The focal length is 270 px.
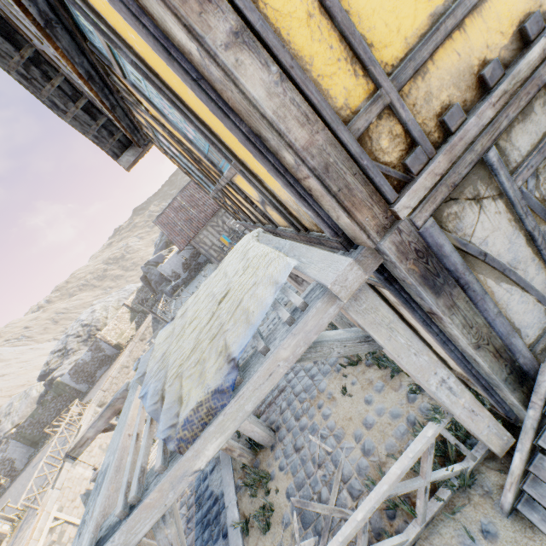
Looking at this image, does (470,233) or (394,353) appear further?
(394,353)

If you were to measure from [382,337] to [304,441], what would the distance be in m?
3.75

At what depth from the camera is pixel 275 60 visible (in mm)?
1462

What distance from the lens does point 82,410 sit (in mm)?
21859

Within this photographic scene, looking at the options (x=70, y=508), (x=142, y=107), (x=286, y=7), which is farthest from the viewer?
(x=70, y=508)

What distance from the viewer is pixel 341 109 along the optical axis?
1614mm

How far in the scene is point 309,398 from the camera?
554 cm

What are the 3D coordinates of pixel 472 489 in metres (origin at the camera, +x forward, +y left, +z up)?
(2.96, -2.16, -2.34)

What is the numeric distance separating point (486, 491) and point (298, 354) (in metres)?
2.81

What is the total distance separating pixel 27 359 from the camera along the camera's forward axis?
73.5 meters

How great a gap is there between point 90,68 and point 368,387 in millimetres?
5973

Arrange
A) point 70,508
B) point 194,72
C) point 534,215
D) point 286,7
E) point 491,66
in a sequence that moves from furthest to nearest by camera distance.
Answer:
point 70,508, point 534,215, point 491,66, point 194,72, point 286,7

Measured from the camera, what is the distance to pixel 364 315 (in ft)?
6.86

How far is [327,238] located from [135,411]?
311 cm

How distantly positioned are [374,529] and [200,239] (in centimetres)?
2010

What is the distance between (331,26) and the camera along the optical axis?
150cm

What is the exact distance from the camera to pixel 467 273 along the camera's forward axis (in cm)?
205

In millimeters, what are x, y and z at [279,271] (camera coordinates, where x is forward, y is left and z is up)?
(2455, -58, 12)

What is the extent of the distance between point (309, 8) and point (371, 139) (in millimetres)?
758

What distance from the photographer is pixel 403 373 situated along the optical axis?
4414 mm

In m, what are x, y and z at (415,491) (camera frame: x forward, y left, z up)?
(3.30, -1.72, -2.65)

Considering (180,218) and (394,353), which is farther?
(180,218)

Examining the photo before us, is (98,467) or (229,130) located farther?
(98,467)
